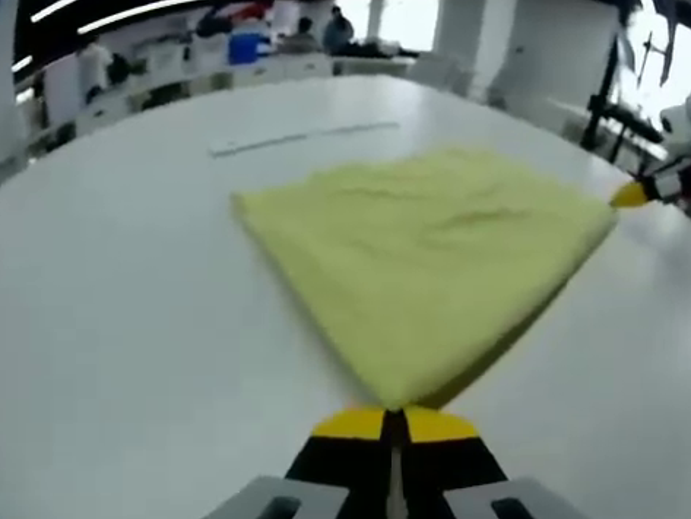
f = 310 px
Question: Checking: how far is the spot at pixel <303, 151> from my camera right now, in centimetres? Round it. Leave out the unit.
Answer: 34

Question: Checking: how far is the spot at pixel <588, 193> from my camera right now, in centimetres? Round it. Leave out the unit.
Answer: 31

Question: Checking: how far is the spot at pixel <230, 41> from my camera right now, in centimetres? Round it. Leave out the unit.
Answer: 173

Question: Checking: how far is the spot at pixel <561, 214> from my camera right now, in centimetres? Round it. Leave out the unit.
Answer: 25

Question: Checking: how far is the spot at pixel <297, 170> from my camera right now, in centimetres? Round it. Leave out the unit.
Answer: 30

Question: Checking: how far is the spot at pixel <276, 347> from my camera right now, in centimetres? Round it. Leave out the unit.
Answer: 14

